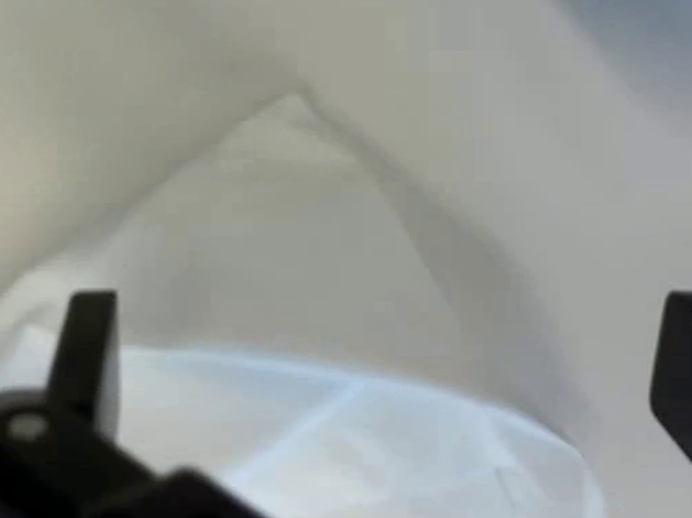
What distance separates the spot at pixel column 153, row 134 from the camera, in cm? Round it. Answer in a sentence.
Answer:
The photo places the spot at pixel column 153, row 134 at a depth of 21 cm.
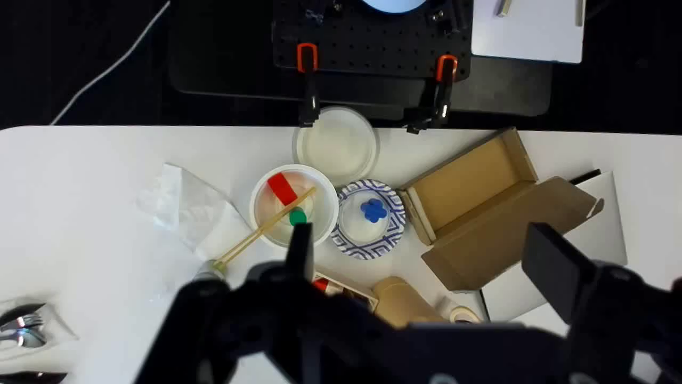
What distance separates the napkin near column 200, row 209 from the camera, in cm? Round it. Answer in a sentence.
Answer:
The photo places the napkin near column 200, row 209 at a depth of 72 cm.
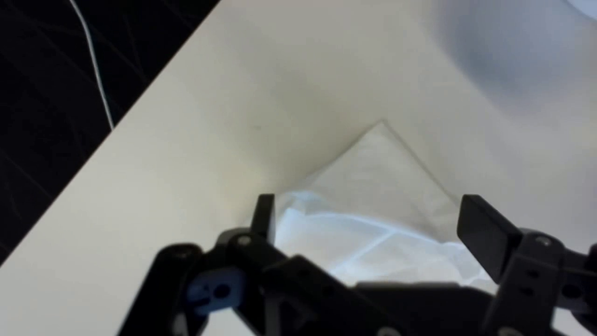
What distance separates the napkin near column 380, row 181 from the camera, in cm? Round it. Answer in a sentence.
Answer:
The photo places the napkin near column 380, row 181 at a depth of 21 cm.
